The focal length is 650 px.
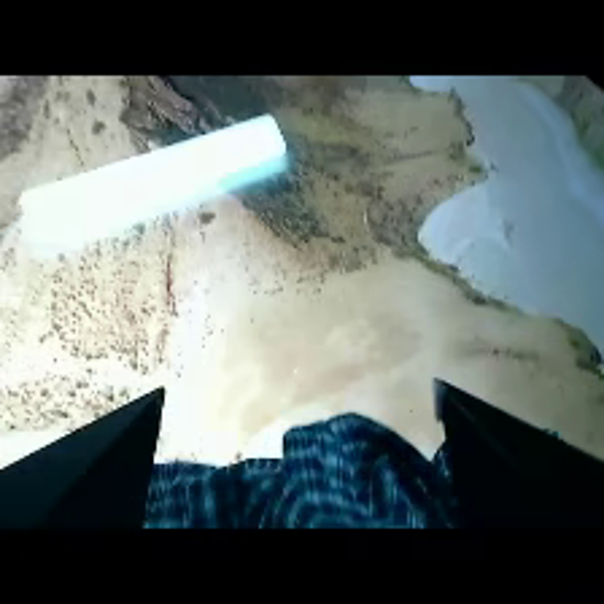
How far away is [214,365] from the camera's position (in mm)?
527

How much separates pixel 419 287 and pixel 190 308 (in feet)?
0.706

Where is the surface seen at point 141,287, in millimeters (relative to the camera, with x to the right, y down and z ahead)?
(-111, -20, 515)

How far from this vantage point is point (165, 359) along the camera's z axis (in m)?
0.514

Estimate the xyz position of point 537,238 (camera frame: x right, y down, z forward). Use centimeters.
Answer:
(25.6, -7.4, 64.8)

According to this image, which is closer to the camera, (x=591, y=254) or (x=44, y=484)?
(x=44, y=484)

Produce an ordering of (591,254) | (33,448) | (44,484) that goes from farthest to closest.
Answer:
1. (591,254)
2. (33,448)
3. (44,484)

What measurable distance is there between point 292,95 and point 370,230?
140 millimetres

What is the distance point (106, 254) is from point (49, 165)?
0.265 ft

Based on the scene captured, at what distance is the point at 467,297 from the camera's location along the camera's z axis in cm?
61.3

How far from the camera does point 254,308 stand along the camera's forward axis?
0.545 meters

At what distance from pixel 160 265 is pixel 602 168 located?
48.9 centimetres

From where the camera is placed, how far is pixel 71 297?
495 mm

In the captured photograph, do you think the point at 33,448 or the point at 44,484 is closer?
the point at 44,484

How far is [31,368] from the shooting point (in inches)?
18.84

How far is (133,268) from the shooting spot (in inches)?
20.24

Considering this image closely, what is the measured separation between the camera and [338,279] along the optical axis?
57.4cm

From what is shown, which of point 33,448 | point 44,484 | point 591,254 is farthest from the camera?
point 591,254

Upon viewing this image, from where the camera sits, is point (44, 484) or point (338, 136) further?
point (338, 136)

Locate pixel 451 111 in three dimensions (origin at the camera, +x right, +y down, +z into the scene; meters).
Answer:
(0.167, -0.197, 0.635)

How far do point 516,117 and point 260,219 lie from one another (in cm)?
30.3

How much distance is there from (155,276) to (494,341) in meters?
0.322

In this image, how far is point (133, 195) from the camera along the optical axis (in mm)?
521
